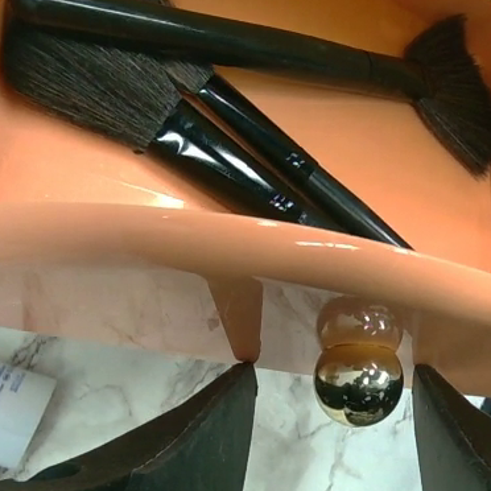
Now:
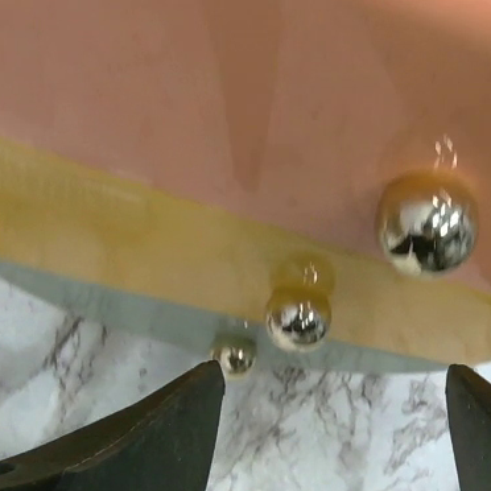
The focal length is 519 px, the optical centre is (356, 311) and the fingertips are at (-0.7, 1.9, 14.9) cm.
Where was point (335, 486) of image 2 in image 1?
[285, 414]
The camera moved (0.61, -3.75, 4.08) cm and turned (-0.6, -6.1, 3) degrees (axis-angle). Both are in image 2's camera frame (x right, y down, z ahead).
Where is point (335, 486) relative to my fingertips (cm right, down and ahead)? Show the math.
Match in image 1: (285, 414)
Lens distortion: small
Without the rotation = (285, 414) rotated by (0.6, 6.1, -3) degrees = (346, 410)
Shift in y = 410 - 486 = -76 px
Pixels from centre = 410 - 311 = 99 px
Depth = (focal length * move down - pixels from centre * move ahead) / shift = (519 * (-3.75) - 99 * 4.08) / (-76) = (-1946.25 - 403.92) / (-76) = -2350.17 / (-76) = 30.9 cm
Right of the camera = (x - centre x) * depth / focal length = (335 - 356) * 30.9 / 519 = -1.3 cm
Down from the camera = (y - centre y) * depth / focal length = (486 - 311) * 30.9 / 519 = 10.4 cm
From the fingertips = (right, down, depth) - fingertips = (-1.3, 10.4, 30.9) - (-0.7, 1.9, 14.9) = (-0.6, 8.5, 16.0) cm
Between the fingers? no
